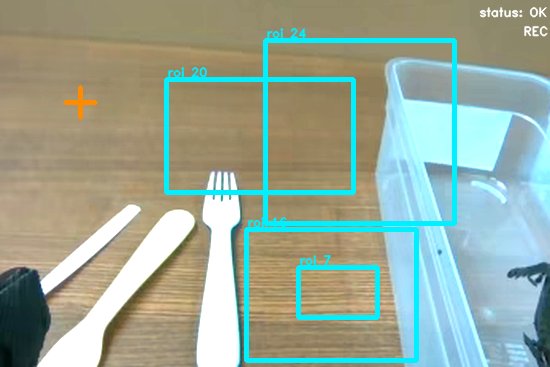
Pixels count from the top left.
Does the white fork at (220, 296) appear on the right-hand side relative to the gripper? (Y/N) N
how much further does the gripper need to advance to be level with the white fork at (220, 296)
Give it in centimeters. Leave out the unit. 15.1
